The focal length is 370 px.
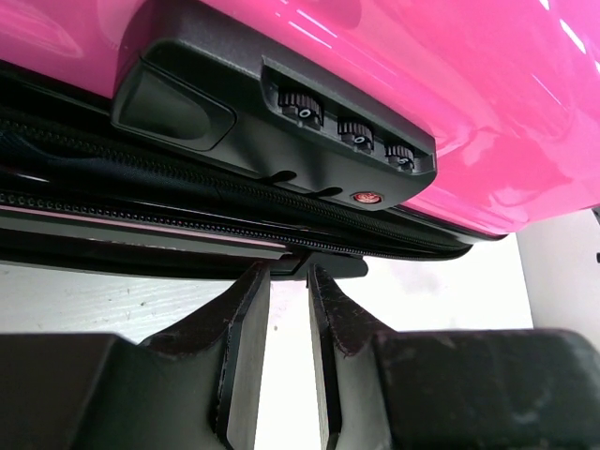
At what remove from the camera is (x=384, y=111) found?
105 millimetres

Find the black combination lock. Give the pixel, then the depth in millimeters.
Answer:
(352, 130), 100 millimeters

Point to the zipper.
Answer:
(187, 178)

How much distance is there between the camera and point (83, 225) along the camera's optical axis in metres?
0.128

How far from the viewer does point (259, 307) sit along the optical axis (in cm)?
11.8

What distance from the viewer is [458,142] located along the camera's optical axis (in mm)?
123

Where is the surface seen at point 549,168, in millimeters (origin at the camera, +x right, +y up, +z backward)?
(95, 24, -140)

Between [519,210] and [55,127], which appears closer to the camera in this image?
[55,127]

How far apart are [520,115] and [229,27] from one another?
8.9 cm

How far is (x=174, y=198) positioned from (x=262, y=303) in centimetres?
5.1

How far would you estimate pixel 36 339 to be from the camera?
0.112 feet

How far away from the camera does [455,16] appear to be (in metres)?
0.079

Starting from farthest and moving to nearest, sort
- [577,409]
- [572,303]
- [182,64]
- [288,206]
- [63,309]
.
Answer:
[572,303]
[63,309]
[288,206]
[182,64]
[577,409]

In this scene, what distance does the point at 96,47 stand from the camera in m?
0.088

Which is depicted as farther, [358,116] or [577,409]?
[358,116]

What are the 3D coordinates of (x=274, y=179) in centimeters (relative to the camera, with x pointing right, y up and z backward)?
(-0.9, 1.7, -12.1)

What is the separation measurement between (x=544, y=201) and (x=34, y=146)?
202 mm

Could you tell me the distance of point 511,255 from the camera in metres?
0.614

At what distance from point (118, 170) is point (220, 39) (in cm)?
6.6
